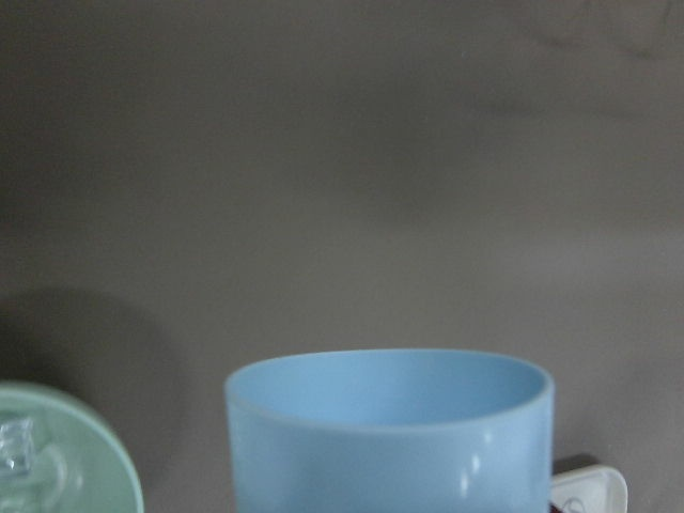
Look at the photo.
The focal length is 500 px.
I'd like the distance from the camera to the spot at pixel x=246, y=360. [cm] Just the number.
31.6
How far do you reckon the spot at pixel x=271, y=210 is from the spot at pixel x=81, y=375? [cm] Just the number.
14.8
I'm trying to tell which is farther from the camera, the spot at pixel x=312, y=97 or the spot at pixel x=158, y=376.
spot at pixel x=312, y=97
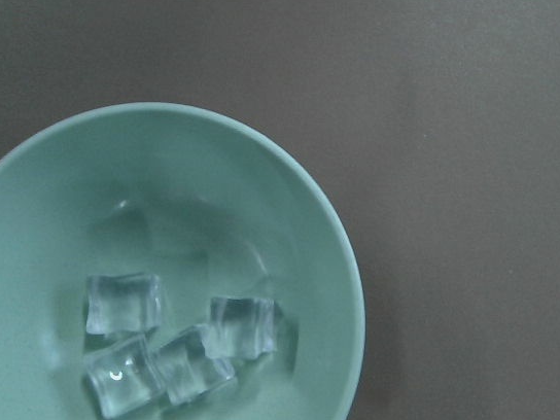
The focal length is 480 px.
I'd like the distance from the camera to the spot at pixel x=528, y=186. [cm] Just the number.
20.2
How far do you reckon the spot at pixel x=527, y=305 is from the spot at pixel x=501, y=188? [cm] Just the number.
5.0
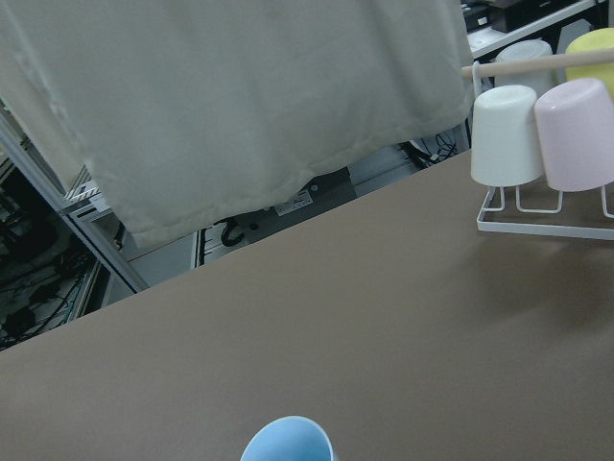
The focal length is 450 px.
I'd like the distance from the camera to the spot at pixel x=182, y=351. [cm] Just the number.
57.3
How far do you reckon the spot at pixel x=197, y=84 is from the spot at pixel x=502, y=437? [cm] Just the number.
100.2
